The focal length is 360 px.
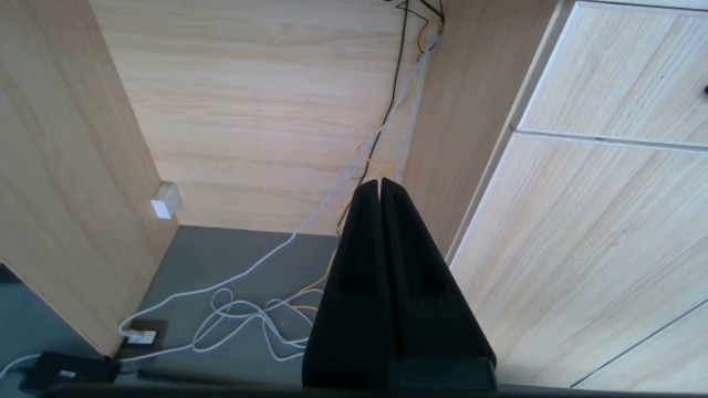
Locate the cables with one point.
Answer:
(245, 310)

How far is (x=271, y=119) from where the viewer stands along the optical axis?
963 millimetres

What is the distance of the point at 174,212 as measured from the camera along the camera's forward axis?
3.759ft

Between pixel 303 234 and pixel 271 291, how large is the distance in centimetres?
22.5

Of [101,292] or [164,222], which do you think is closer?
[101,292]

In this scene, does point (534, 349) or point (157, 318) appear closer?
point (534, 349)

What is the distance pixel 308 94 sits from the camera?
90.4 centimetres

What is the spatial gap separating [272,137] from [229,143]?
0.126m

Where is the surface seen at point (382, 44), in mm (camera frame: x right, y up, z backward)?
(63, 359, -809)

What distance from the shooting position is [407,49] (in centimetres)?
79.9

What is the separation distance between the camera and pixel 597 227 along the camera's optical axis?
0.492 m

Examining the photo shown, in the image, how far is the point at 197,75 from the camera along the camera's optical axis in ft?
2.903

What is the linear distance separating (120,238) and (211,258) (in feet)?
0.956

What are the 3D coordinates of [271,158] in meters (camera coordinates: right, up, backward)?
(-0.234, 0.141, -1.056)

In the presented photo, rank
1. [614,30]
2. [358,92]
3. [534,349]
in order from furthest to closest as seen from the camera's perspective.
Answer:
[358,92], [534,349], [614,30]

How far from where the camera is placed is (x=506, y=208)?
47.4 cm

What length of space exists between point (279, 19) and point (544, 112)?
619mm

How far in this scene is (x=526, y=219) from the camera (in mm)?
486
